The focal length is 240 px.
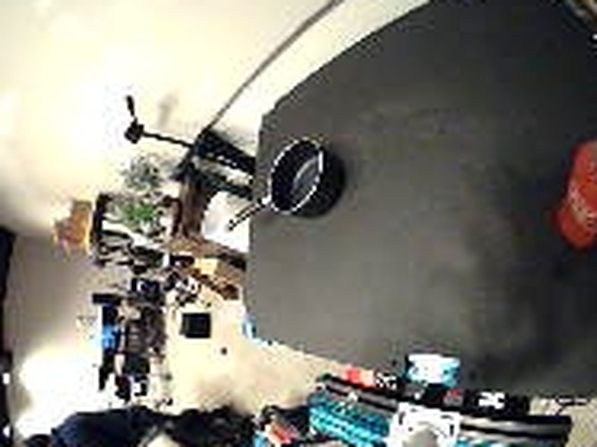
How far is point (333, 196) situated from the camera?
1.954 ft

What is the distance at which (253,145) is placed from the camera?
1.286 meters

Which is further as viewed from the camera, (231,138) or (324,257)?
(231,138)

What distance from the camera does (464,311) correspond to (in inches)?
13.29

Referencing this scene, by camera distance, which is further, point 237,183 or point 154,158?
point 237,183

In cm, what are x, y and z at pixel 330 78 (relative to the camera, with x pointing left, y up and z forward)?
(-11.9, 47.9, 75.5)

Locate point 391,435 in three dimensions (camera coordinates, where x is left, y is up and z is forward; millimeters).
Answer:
(-223, -435, 388)

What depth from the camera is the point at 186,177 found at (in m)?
1.429

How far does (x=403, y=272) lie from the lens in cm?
43.8

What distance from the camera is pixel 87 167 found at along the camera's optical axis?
1363 millimetres

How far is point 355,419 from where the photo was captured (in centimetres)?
46.1

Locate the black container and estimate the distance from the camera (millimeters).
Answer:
(298, 180), 730 millimeters

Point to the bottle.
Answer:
[592,189]

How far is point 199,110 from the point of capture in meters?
1.024

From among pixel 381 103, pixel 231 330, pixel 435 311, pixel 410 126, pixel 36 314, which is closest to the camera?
pixel 435 311

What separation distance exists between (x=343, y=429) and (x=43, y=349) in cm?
685.8

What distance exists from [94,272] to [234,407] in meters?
5.060

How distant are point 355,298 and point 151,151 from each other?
1.415m

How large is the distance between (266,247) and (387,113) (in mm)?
510
